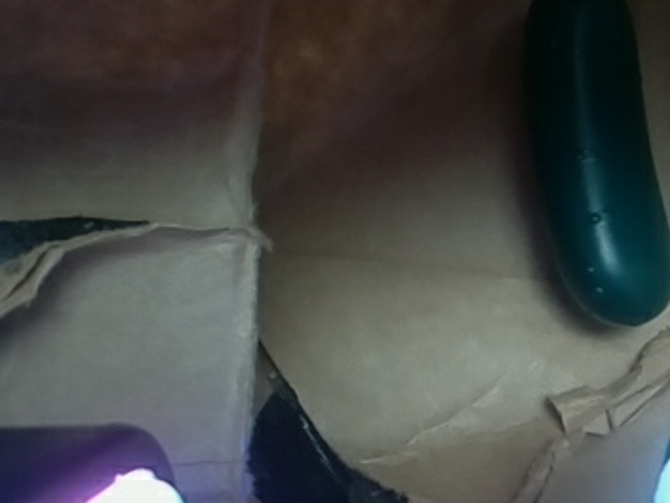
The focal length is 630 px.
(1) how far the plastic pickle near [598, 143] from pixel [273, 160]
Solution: Roughly 7.0 cm.
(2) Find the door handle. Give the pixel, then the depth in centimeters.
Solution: I'd need a view that shows the door handle, and this one doesn't.
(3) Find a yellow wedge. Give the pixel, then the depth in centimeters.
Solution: This photo doesn't show any yellow wedge.
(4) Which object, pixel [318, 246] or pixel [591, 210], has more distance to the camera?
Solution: Pixel [318, 246].
